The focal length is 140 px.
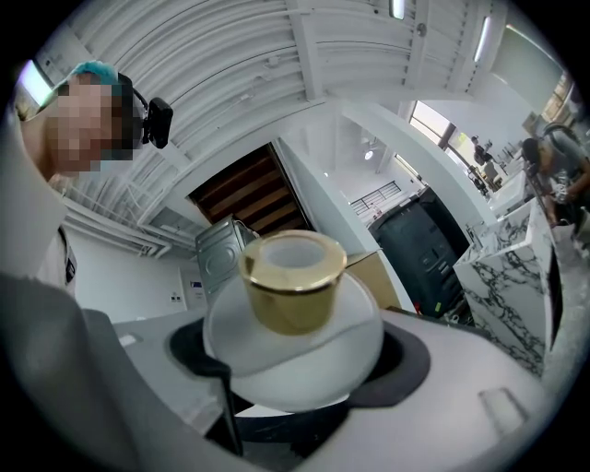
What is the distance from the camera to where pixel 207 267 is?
109.3cm

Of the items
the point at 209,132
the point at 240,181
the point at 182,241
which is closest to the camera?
the point at 209,132

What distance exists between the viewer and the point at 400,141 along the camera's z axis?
3.066 ft

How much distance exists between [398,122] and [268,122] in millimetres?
1288

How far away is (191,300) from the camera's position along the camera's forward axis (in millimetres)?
2134

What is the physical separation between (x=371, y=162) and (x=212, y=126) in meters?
7.627

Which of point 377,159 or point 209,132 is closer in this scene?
point 209,132

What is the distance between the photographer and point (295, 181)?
211.0 centimetres

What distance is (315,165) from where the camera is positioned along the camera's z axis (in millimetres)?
1159

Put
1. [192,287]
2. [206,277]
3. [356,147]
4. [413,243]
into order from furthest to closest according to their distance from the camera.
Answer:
[356,147] → [192,287] → [206,277] → [413,243]

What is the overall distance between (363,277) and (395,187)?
304.41 inches

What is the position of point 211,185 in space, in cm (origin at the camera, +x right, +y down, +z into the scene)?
(-114.2, -67.3, 166.9)

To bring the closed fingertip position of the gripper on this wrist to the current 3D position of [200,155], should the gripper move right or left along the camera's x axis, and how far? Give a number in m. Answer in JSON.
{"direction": "left", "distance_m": 1.080}

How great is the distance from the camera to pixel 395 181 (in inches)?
235.14

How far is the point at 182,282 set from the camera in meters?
2.158

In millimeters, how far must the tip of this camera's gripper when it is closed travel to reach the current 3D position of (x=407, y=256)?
1142

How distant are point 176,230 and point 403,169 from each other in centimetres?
830.1

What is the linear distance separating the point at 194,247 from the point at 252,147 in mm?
2109

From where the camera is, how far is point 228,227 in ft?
3.885

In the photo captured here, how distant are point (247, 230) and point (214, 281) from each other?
2.002 ft

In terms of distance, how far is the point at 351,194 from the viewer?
6.465m

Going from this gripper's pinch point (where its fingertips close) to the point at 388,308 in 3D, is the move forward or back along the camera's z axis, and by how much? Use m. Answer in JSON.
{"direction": "forward", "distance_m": 0.439}

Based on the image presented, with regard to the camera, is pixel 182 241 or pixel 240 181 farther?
pixel 182 241

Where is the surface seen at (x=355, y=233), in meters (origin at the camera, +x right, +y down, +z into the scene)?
(0.405, -0.009, 0.896)

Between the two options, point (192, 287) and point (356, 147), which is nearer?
point (192, 287)

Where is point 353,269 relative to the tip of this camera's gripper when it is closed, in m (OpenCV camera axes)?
(0.275, 0.107, 0.499)

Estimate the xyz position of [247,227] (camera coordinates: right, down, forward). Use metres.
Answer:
(-0.534, -0.088, 1.500)
